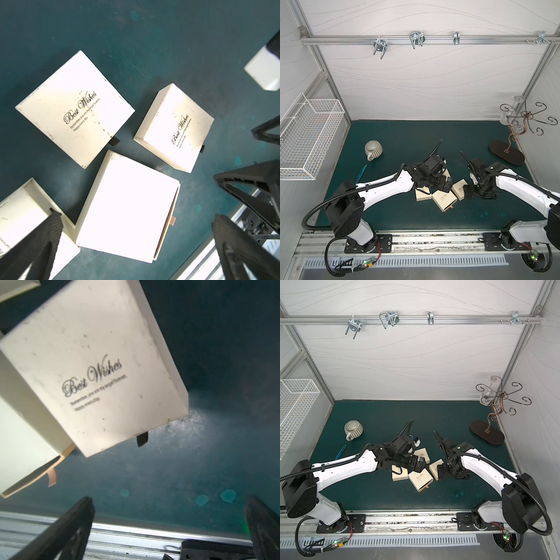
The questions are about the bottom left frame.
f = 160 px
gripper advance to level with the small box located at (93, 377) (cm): 1.8
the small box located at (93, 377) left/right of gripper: left
